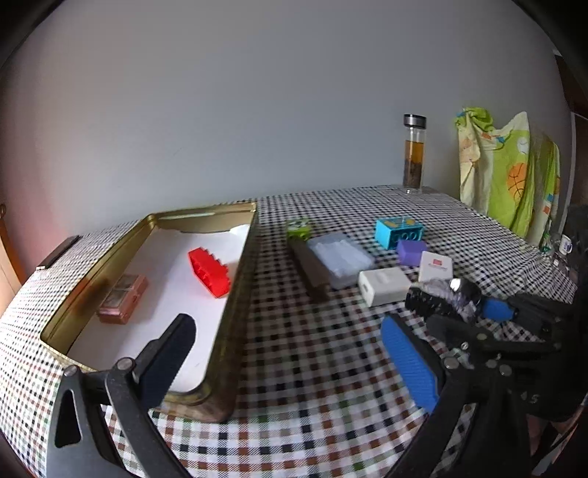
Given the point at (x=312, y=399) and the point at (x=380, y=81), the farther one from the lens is the point at (x=380, y=81).
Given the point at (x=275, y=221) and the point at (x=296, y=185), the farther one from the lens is the point at (x=296, y=185).
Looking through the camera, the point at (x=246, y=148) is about 46.5 cm away.
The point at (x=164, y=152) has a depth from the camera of 42.6 cm.
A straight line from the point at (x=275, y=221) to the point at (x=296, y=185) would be 18.0 cm long.
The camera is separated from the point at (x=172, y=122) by 39.6 cm.
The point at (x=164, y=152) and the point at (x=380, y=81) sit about 56.5 cm from each other.
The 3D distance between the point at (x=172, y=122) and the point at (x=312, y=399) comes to 54.9 cm.
